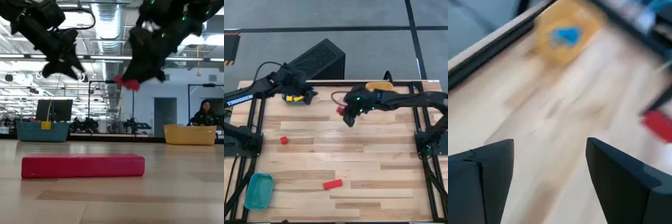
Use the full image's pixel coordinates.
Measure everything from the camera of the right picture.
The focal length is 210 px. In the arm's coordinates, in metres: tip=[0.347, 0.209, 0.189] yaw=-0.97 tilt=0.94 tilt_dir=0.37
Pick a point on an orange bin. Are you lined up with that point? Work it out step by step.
Orange bin: pixel (564, 34)
Going straight down, the gripper lands at: (493, 201)
Offset right in the picture: about 0.110 m
Offset up in the picture: about 0.329 m
Picture right, in the arm's axes = (cos(yaw), sin(yaw)) = (cos(-0.97), sin(-0.97)) = (0.565, -0.825)
Picture up, in the arm's axes = (-sin(yaw), cos(yaw)) = (0.825, 0.565)
Move = offset right * picture right + offset up * picture up = 0.110 * (0.565, -0.825) + 0.329 * (0.825, 0.565) = (0.334, 0.095) m
Goal = tip + move = (0.347, 0.209) + (0.334, 0.095) = (0.681, 0.304) m
Distance to move = sqrt(0.334^2 + 0.095^2) = 0.347 m
Lined up (within 0.02 m)? 0.347 >= 0.02, so no
